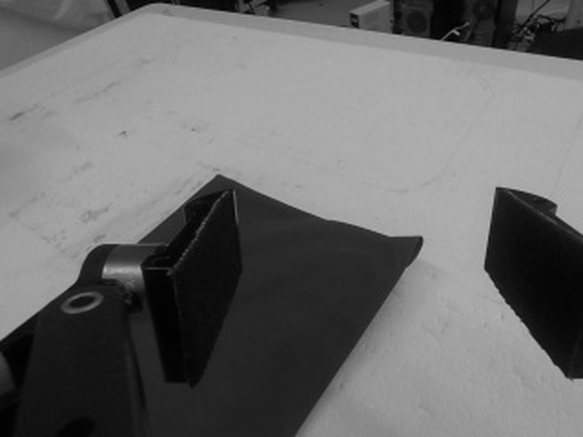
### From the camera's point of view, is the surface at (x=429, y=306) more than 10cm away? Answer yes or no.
Yes.

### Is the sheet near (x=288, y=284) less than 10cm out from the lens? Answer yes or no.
No.

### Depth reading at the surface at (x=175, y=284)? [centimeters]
8

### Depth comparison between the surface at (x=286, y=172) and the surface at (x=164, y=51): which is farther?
surface at (x=164, y=51)

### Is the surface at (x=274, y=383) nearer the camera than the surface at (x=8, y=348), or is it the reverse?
surface at (x=8, y=348)

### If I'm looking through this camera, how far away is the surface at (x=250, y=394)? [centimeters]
19

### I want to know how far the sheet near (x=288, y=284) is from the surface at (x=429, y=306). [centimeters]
8

